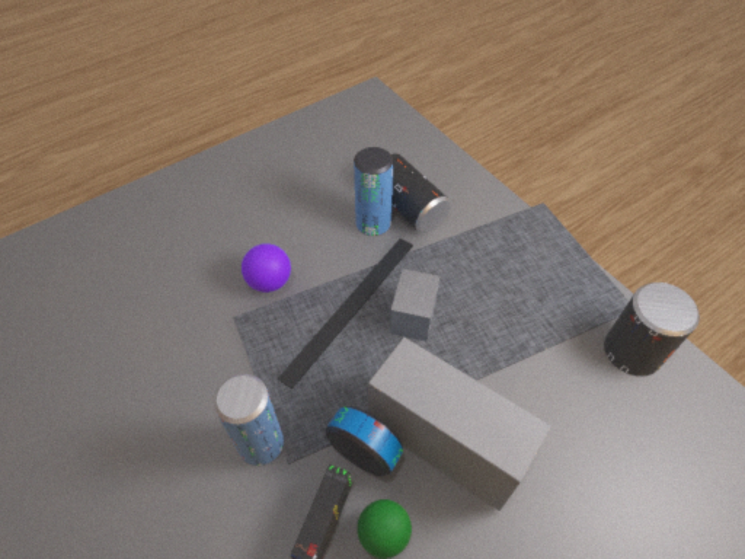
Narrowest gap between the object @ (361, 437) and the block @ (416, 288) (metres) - 0.14 m
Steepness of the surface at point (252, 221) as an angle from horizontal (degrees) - 0°
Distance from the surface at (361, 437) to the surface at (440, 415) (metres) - 0.08 m
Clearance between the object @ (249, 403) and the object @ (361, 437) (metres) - 0.05 m
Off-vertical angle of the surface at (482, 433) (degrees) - 90°
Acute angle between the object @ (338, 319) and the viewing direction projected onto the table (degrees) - 35°
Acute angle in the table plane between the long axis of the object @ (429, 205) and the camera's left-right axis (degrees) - 54°
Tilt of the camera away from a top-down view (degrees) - 36°
